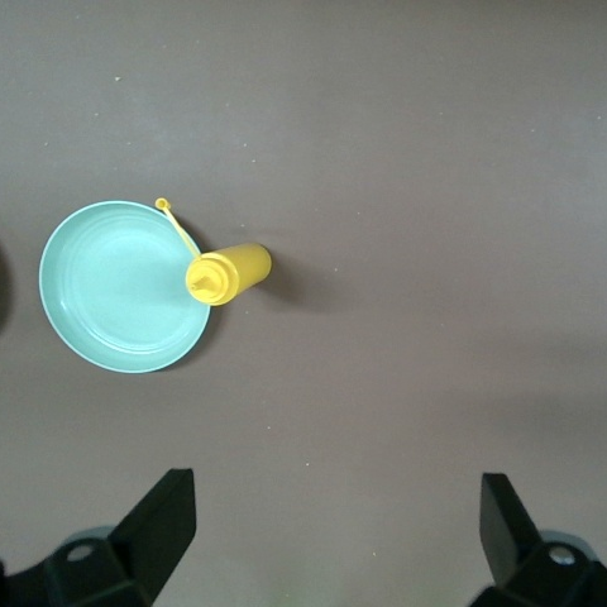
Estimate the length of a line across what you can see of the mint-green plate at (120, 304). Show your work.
Real size: about 19.7 cm
Opposite edges: (90, 206), (150, 370)
Size in the image = sqrt((150 - 90)^2 + (370 - 206)^2) = 175 px
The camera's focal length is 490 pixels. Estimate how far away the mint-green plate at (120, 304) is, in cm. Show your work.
Distance from the camera = focal length * real size / size in the image = 490 * 19.7 / 175 = 55.2 cm
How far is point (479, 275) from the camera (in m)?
0.57
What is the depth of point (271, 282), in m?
0.57
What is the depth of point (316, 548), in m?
0.64
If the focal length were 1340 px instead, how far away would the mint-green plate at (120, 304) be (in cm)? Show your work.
Distance from the camera = focal length * real size / size in the image = 1340 * 19.7 / 175 = 150.8 cm
